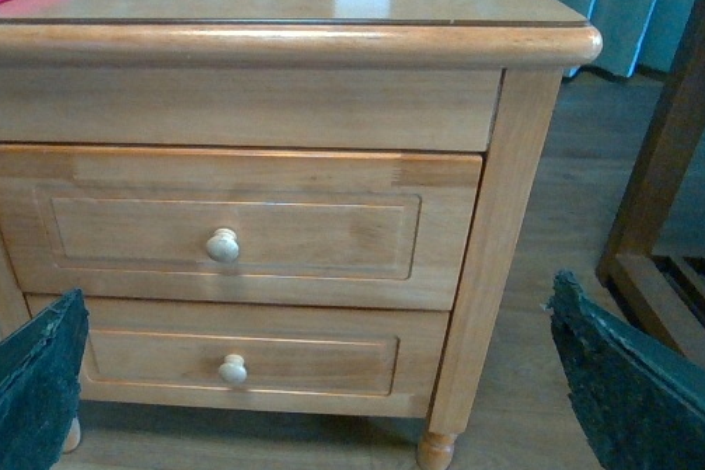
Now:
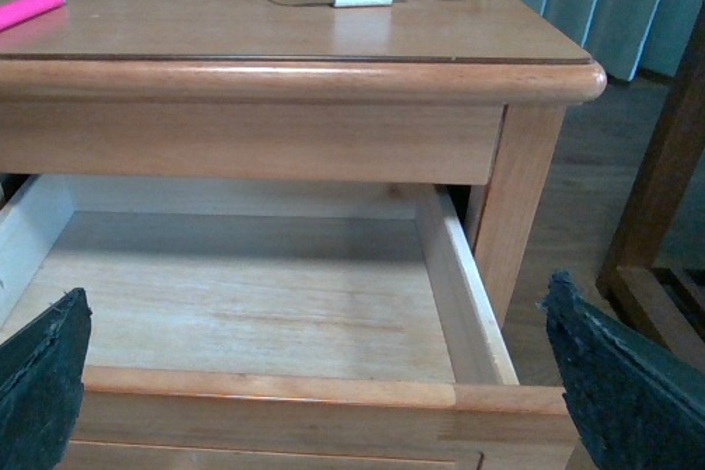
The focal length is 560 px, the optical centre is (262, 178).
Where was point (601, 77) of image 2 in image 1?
[597, 41]
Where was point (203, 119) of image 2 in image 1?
[206, 85]
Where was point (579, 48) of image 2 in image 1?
[575, 13]
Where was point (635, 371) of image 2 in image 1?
on the gripper
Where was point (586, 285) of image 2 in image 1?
[586, 274]
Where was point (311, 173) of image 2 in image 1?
[312, 139]
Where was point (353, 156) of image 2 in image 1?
[354, 121]
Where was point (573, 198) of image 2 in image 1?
[573, 190]
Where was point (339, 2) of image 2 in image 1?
out of view
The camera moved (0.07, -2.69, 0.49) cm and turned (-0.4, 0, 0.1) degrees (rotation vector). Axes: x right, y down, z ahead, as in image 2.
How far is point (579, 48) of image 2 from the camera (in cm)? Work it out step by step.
Match in image 1: (575, 13)
Lens distortion: small
With the camera's turn undone = (575, 13) rotated by (0.4, 0, -0.1) degrees = (575, 8)
Disparity in y = 8 - 48 = -40 px
Pixels from centre = 8 - 178 = -170 px
Depth = (focal length * move down - pixels from centre * move ahead) / disparity = (560 * (-2.69) - (-170) * 0.49) / (-40) = (-1506.4 - (-83.3)) / (-40) = -1423.1 / (-40) = 35.6 cm
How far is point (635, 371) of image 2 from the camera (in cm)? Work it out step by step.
Match in image 1: it moves with the camera, so can't triangulate
Estimated depth: about 7.6 cm
